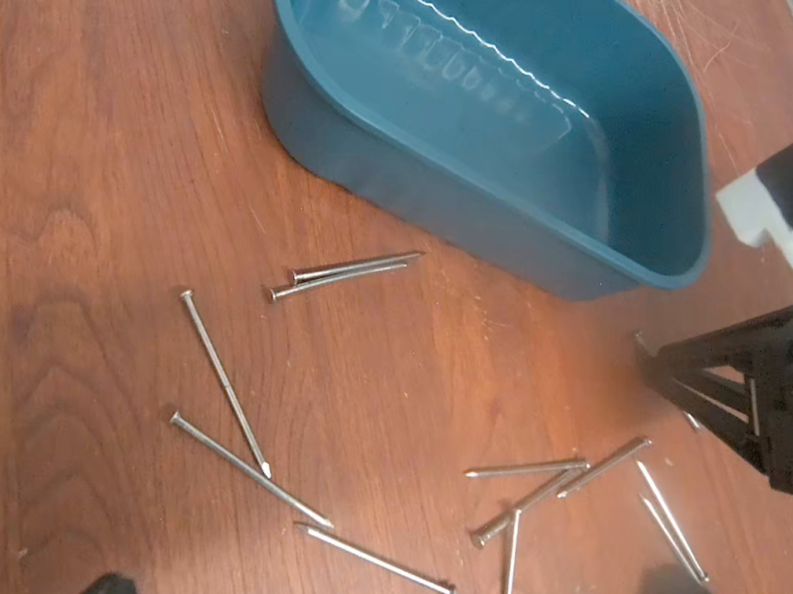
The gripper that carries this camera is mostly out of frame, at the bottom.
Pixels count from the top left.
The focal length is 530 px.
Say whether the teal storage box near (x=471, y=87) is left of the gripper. no
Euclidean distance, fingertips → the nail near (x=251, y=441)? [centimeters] I estimate 12cm.
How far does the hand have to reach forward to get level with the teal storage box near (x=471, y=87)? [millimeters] 272mm from the fingertips.
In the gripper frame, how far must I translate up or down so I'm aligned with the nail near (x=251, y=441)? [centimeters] Move 6cm down.
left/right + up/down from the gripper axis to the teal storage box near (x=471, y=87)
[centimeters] You'd move 5cm right and 4cm up.
